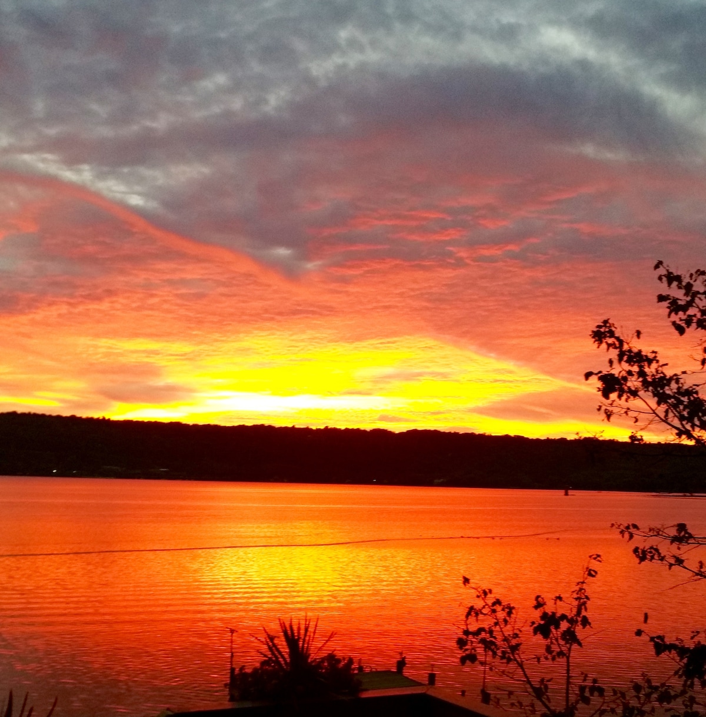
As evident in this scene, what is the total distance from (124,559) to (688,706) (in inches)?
1599

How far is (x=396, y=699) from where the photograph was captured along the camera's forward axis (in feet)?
28.9

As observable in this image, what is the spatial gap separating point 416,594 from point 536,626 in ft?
82.5

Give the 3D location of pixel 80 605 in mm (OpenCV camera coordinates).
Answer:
(-8718, 7890, 29453)

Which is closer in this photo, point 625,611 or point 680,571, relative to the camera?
point 625,611

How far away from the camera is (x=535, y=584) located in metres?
37.7

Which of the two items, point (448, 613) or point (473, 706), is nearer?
point (473, 706)

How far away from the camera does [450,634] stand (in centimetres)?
2428

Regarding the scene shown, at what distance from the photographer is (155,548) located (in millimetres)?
54156

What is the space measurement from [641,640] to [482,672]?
22.2 feet

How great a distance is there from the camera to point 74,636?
2348 centimetres

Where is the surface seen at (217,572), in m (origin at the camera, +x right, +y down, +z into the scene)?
(-6.03, 9.52, 41.00)

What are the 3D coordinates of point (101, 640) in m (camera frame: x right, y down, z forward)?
(-6.24, 6.98, 22.84)

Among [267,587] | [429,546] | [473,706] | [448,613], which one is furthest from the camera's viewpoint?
[429,546]

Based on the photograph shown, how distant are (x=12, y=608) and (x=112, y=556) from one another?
2024 cm

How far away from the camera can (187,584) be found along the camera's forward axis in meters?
35.9

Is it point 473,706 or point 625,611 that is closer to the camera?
point 473,706

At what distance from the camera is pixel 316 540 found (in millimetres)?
63781

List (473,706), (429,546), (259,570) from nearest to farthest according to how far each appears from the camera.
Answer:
1. (473,706)
2. (259,570)
3. (429,546)

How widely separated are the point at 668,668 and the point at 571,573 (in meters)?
24.1

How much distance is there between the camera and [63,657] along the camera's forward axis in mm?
20109

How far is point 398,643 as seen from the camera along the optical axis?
22844mm

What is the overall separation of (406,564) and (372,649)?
24636mm
